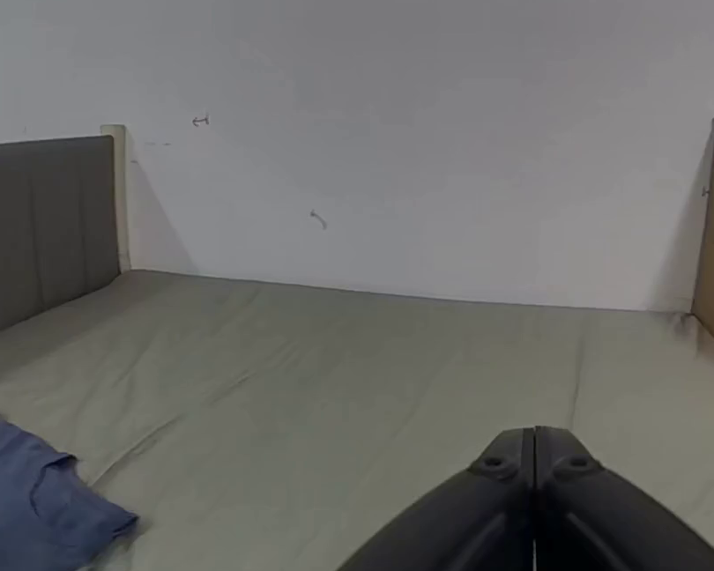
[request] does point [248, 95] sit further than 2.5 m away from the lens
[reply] no
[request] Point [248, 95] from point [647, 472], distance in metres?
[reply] 1.13 m
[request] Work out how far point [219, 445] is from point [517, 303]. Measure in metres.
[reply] 0.75 m
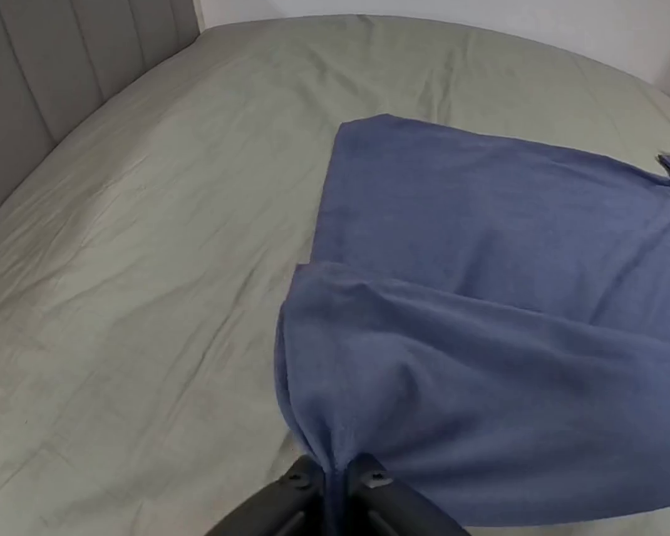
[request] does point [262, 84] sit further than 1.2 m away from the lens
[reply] no
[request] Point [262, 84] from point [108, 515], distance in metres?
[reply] 0.51 m
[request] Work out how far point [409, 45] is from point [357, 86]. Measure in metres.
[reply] 0.26 m
